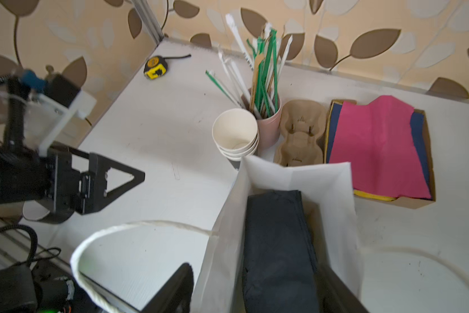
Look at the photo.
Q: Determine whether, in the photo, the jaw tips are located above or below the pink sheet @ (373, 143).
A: below
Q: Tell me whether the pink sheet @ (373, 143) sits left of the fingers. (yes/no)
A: no
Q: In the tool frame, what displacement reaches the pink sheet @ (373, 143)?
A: 0.265 m right / 0.057 m down / 0.340 m forward
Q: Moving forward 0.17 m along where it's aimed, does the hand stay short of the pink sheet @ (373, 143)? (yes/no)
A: yes
